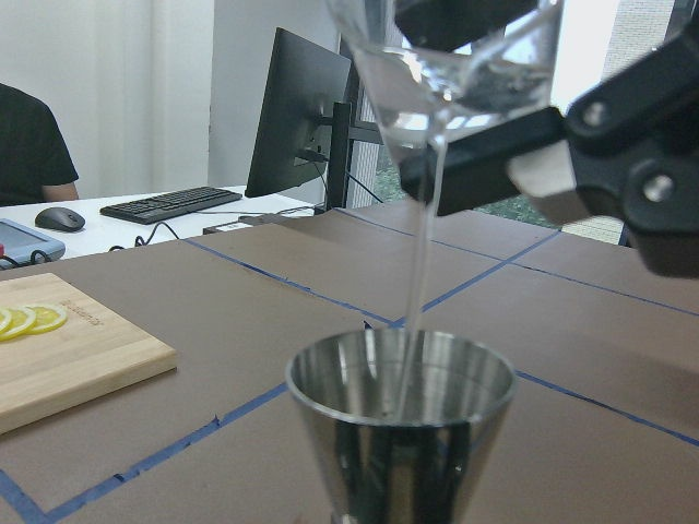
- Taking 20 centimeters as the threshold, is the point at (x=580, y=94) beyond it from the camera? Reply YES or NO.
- NO
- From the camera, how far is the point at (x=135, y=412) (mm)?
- 387 millimeters.
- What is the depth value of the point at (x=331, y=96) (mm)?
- Approximately 1263 millimeters.
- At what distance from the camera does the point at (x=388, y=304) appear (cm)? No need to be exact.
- Depth: 66 centimeters.
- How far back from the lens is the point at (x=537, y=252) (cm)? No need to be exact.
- Close to 101 centimeters.
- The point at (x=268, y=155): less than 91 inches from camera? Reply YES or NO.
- YES
